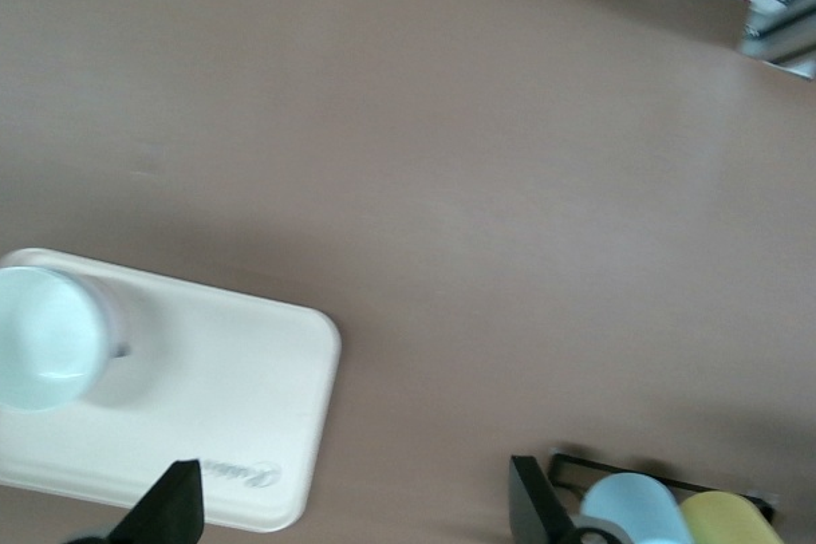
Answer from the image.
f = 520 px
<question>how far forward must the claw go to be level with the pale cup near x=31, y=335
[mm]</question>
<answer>288 millimeters</answer>
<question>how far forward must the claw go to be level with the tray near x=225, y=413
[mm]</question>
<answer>313 millimeters</answer>
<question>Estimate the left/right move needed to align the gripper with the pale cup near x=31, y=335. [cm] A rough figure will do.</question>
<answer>31 centimeters left</answer>
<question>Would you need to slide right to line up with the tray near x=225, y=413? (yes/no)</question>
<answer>no</answer>
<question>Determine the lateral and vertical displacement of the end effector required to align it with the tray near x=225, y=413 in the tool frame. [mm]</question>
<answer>145 millimeters left and 99 millimeters down</answer>
